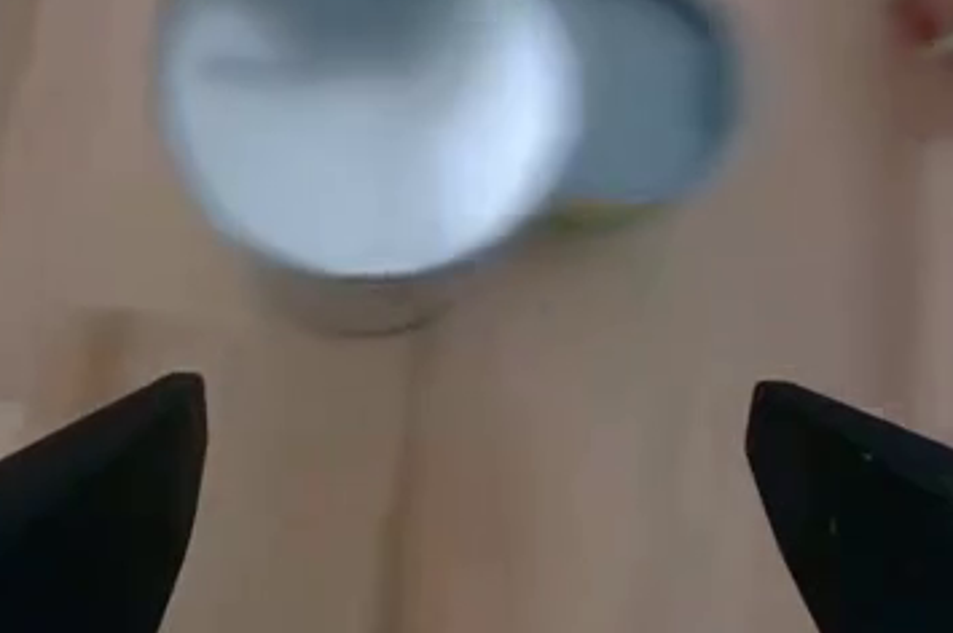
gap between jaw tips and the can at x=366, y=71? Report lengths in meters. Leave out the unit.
0.061
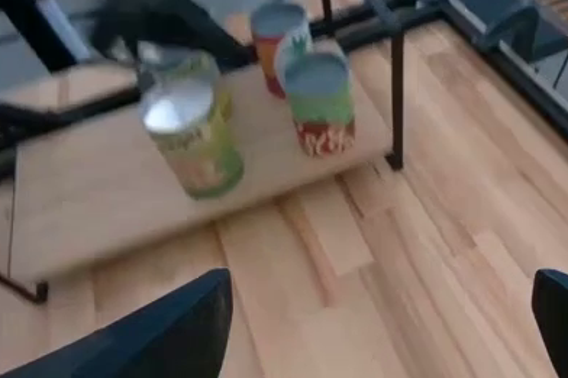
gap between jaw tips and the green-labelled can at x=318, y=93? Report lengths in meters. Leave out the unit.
0.337
